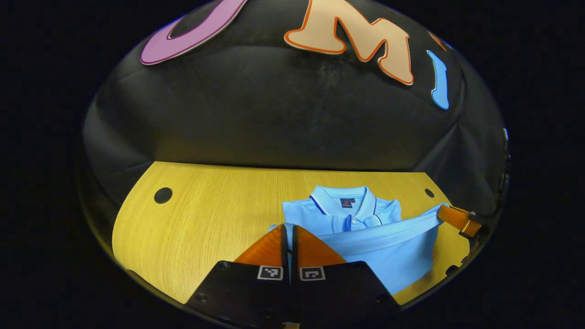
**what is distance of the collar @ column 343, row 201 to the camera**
Somewhere near 12.3 inches.

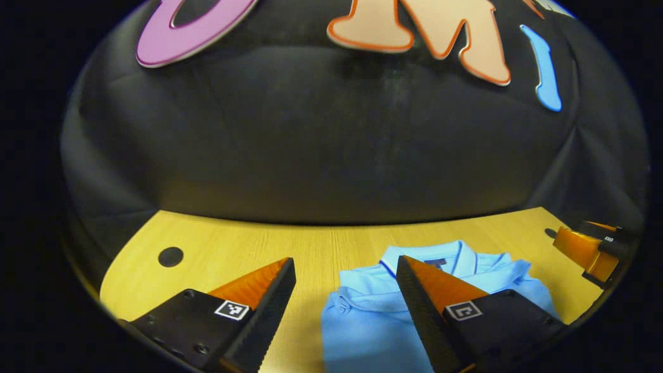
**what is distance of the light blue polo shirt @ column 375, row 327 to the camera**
Somewhere near 6.5 inches.

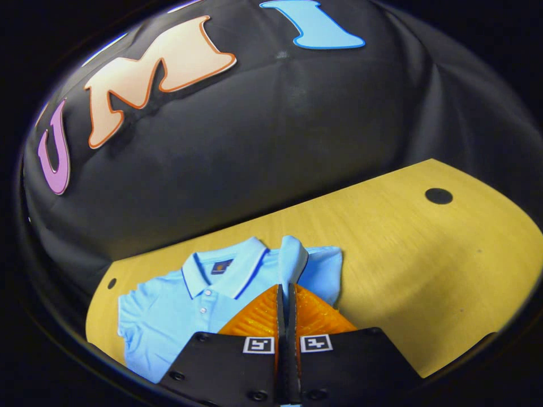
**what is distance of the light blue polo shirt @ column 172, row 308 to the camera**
Somewhere near 8.6 inches.

